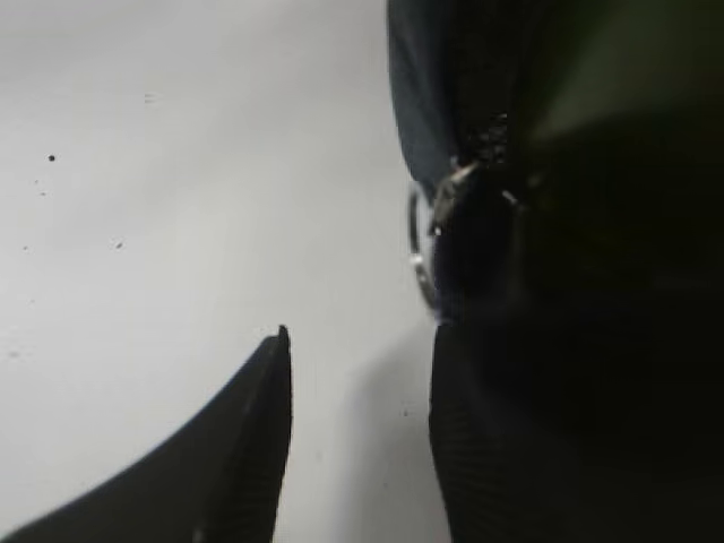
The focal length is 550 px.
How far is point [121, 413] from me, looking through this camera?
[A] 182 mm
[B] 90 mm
A
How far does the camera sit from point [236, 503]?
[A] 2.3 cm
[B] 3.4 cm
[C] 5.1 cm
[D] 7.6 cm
D
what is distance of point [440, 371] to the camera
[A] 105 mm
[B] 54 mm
A
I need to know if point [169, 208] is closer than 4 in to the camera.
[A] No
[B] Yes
A
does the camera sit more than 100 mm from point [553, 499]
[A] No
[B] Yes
A
